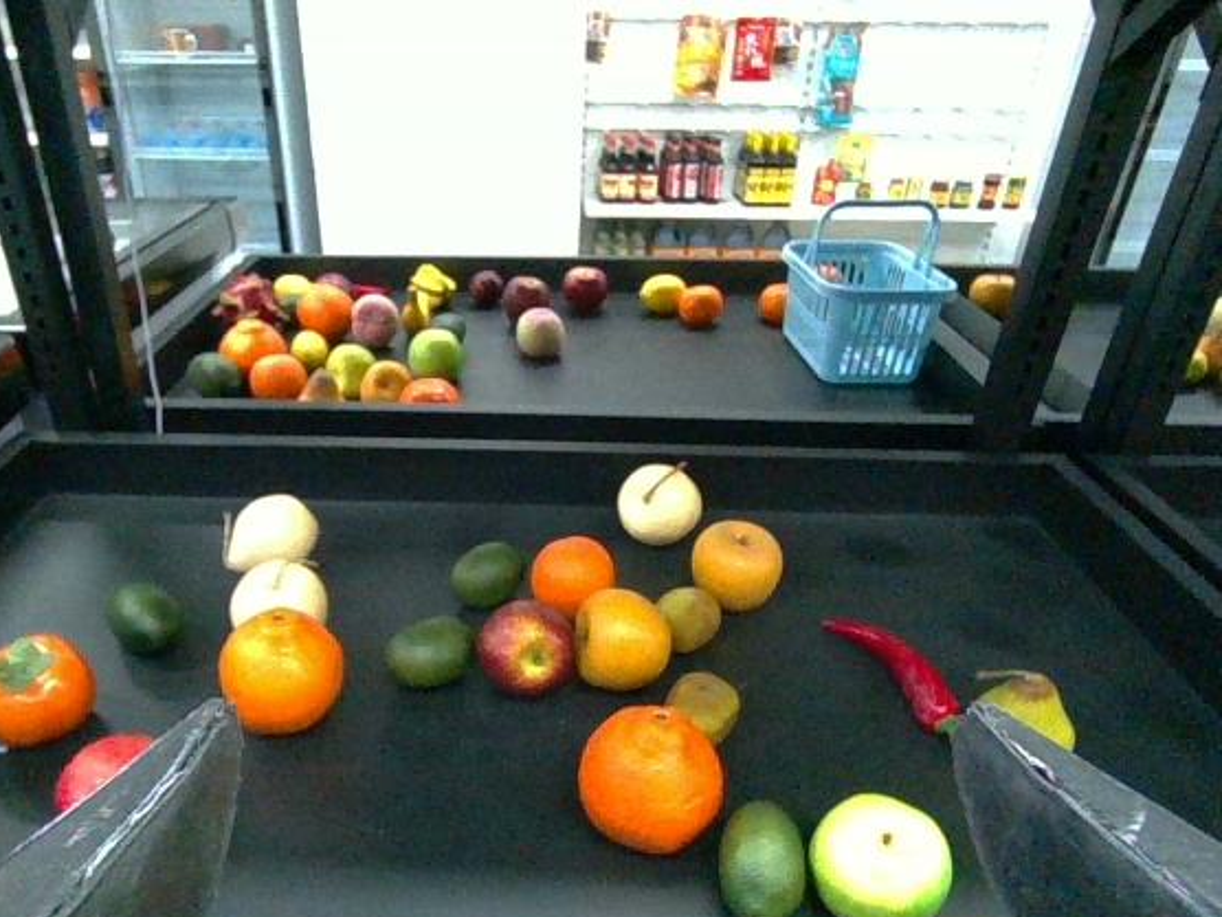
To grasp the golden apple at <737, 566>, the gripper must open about 8.8 cm.
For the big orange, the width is 9.5 cm.
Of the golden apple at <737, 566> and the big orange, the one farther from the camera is the golden apple.
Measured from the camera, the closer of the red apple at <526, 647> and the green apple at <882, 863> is the green apple.
